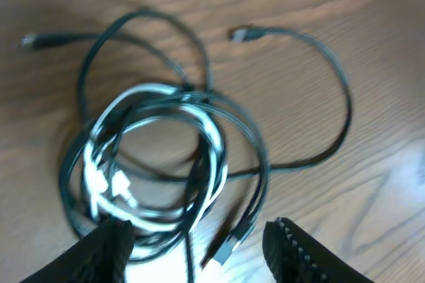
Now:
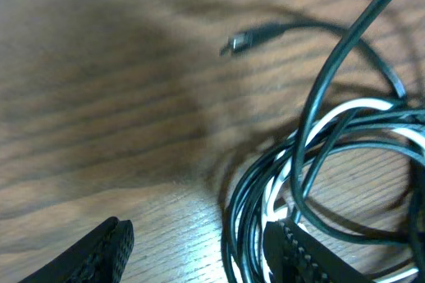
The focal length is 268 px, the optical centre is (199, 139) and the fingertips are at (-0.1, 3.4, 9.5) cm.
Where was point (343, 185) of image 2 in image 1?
[153, 147]
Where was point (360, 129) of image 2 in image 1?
[154, 107]
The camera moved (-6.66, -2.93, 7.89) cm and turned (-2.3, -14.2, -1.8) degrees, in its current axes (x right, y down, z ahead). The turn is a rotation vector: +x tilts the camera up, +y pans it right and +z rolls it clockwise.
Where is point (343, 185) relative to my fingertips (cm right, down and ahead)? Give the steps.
Same point in image 1: (153, 147)
Lens distortion: small
With the camera's turn undone = (153, 147) rotated by (2.3, 14.2, 1.8) degrees = (220, 136)
Disparity in x = 220 - 343 = -123 px
Pixels from centre = 220 - 199 = 21 px
Depth = (focal length × move right - pixels from centre × move ahead) / disparity = (268 × (-6.66) - 21 × 7.89) / (-123) = (-1784.88 - 165.69) / (-123) = -1950.57 / (-123) = 15.9 cm
Right of the camera = (x - centre x) × depth / focal length = (343 - 199) × 15.9 / 268 = 8.5 cm
Down from the camera = (y - centre y) × depth / focal length = (185 - 139) × 15.9 / 268 = 2.7 cm
Offset = (right, down, depth) - fingertips = (8.5, 2.7, 15.9) - (-0.1, 3.4, 9.5) = (8.6, -0.7, 6.4) cm
Between the fingers? no
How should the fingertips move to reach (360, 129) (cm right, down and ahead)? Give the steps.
Same point in image 1: (154, 107)
Lens distortion: small
With the camera's turn undone = (154, 107) rotated by (2.3, 14.2, 1.8) degrees = (222, 96)
Disparity in x = 222 - 360 = -138 px
Pixels from centre = 222 - 199 = 23 px
Depth = (focal length × move right - pixels from centre × move ahead) / disparity = (268 × (-6.66) - 23 × 7.89) / (-138) = (-1784.88 - 181.47) / (-138) = -1966.35 / (-138) = 14.2 cm
Right of the camera = (x - centre x) × depth / focal length = (360 - 199) × 14.2 / 268 = 8.5 cm
Down from the camera = (y - centre y) × depth / focal length = (129 - 139) × 14.2 / 268 = -0.5 cm
Offset = (right, down, depth) - fingertips = (8.5, -0.5, 14.2) - (-0.1, 3.4, 9.5) = (8.6, -3.9, 4.7) cm
Between the fingers? no
